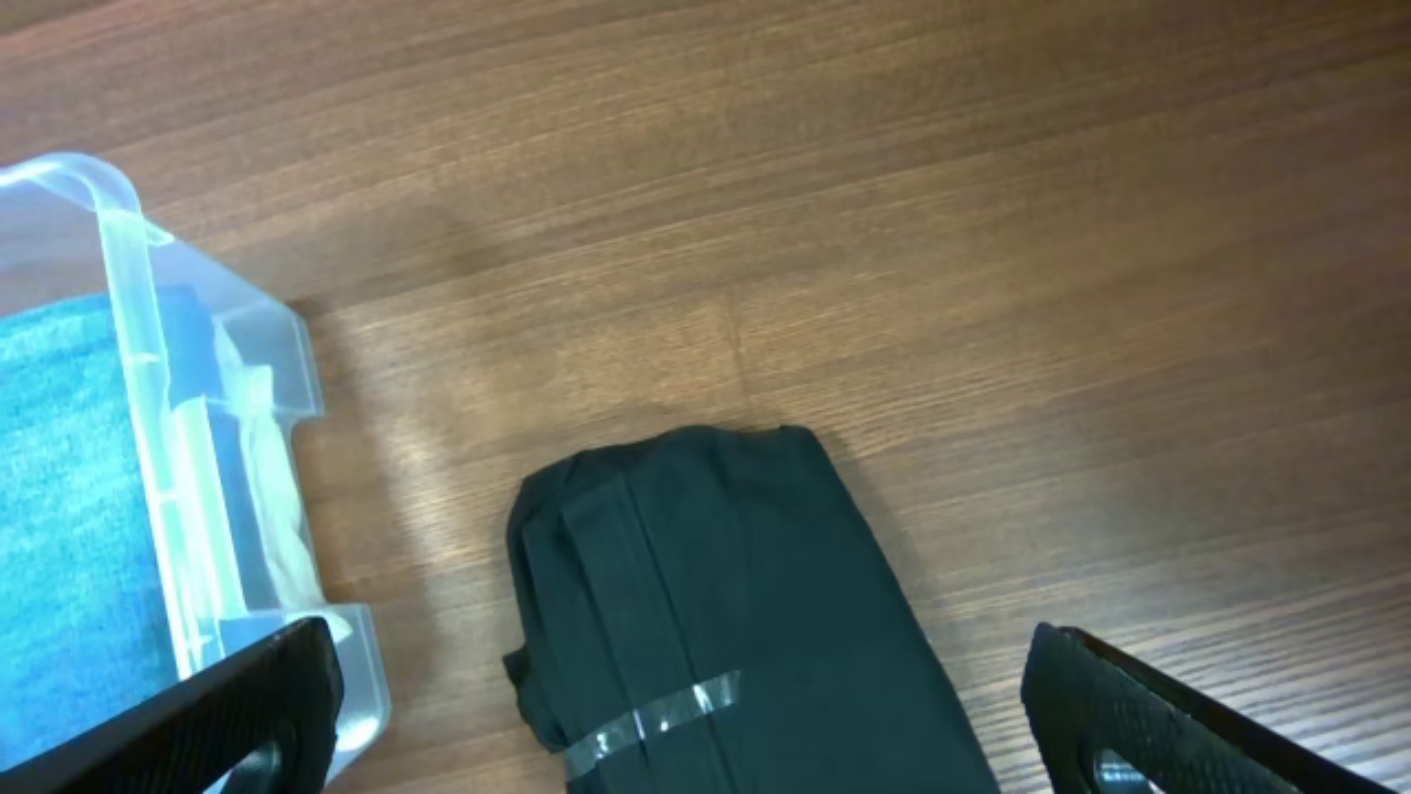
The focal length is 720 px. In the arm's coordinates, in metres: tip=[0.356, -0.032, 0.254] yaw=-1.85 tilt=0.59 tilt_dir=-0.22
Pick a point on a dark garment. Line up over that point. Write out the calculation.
Dark garment: at (697, 563)
Where the gripper would land: (719, 554)
Offset right in the picture ≈ -0.009 m
Offset up in the picture ≈ -0.004 m
Picture right, in the arm's axes = (cos(yaw), sin(yaw)) = (cos(-1.85), sin(-1.85)) = (-0.276, -0.961)
Picture up, in the arm's axes = (-sin(yaw), cos(yaw)) = (0.961, -0.276)
Move = offset right × picture right + offset up × picture up = -0.009 × (-0.276, -0.961) + (-0.004) × (0.961, -0.276) = (-0.001, 0.010) m
New position = tip + move = (0.356, -0.032) + (-0.001, 0.010) = (0.355, -0.022) m
Length of the move = √((-0.001)² + 0.010²) = 0.010 m
Lined up before the move (within 0.02 m)? 0.010 < 0.02, so yes
